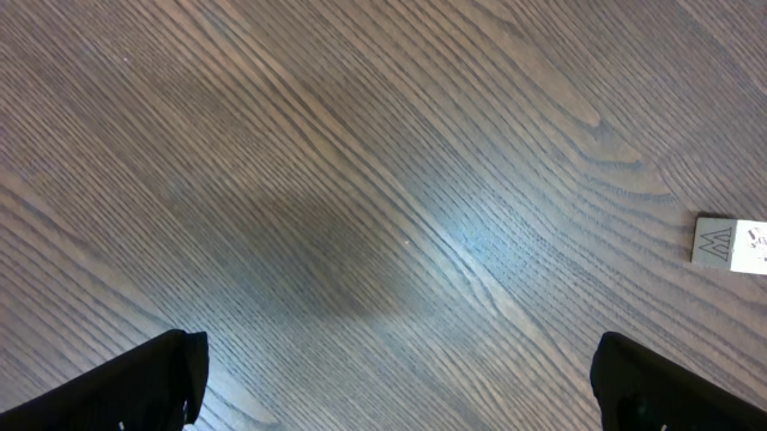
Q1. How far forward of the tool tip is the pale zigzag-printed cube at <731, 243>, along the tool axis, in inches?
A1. 5

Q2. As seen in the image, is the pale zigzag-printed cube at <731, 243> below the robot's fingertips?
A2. No.

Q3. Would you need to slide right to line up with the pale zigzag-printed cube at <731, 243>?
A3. Yes.

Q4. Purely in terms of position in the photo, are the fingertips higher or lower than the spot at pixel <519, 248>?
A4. Lower.

